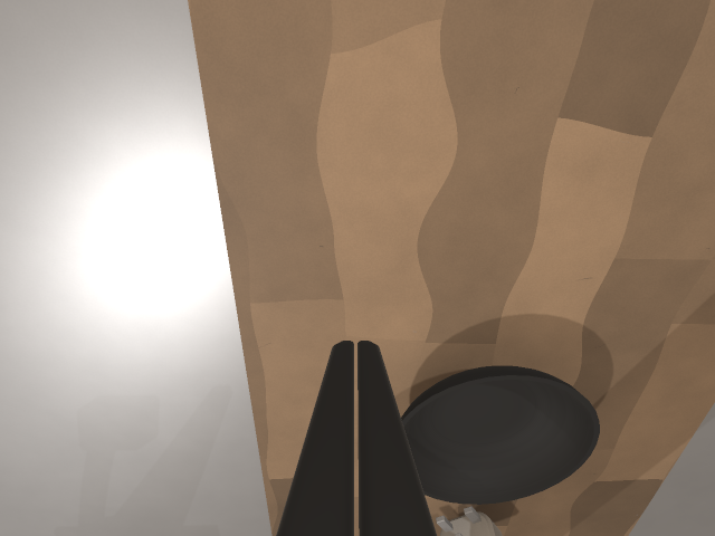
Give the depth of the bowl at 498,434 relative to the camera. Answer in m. Maybe 0.301 m.
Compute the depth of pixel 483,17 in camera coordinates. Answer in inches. Maybe 6.8 in.
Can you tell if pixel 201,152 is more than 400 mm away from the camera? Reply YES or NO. NO
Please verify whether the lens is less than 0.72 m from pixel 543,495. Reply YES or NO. YES
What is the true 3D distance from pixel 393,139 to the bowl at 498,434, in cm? They're about 20.1 cm apart.
